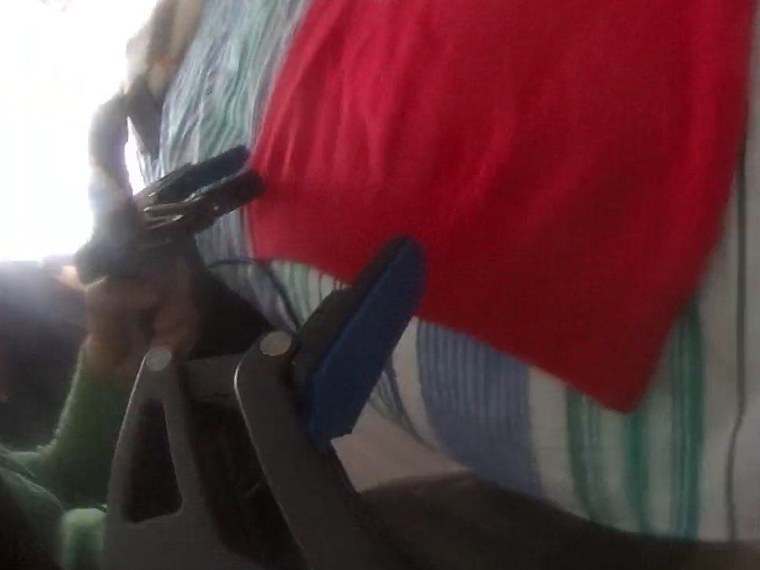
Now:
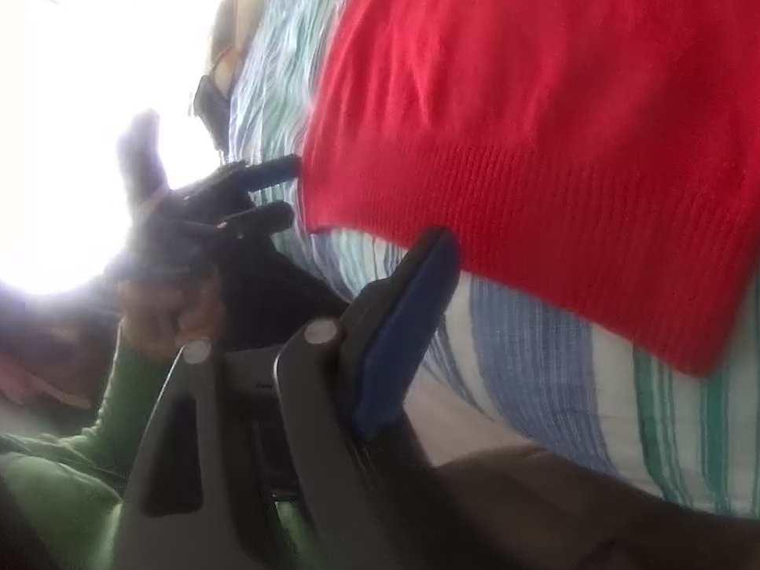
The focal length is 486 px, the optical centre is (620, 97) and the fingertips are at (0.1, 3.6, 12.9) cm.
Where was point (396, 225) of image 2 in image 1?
[343, 265]
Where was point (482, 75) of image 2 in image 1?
[434, 139]
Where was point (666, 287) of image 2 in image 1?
[595, 338]
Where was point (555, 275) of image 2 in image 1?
[498, 322]
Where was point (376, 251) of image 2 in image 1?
[322, 285]
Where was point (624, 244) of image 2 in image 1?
[560, 301]
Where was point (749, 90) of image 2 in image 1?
[674, 184]
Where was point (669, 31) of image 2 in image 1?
[608, 127]
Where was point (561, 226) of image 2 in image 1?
[505, 280]
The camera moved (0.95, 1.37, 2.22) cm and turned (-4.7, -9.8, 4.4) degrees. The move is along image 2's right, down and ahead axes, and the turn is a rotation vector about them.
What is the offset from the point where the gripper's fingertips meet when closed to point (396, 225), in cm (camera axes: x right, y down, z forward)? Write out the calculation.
Same point in image 1: (343, 265)
Lens distortion: too large to triangulate
Estimated depth ≈ 17.4 cm
Right of the camera ≈ -8.9 cm
Down from the camera ≈ 5.1 cm
Offset = (right, down, depth) - fingertips = (-8.9, 5.1, 17.4) - (0.1, 3.6, 12.9) = (-9.0, 1.5, 4.5) cm
Between the fingers? no
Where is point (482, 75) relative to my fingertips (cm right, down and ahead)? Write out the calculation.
Same point in image 1: (434, 139)
Lens distortion: too large to triangulate
Estimated depth ≈ 17.0 cm
Right of the camera ≈ -5.0 cm
Down from the camera ≈ -0.8 cm
Offset = (right, down, depth) - fingertips = (-5.0, -0.8, 17.0) - (0.1, 3.6, 12.9) = (-5.1, -4.4, 4.1) cm
Between the fingers? no
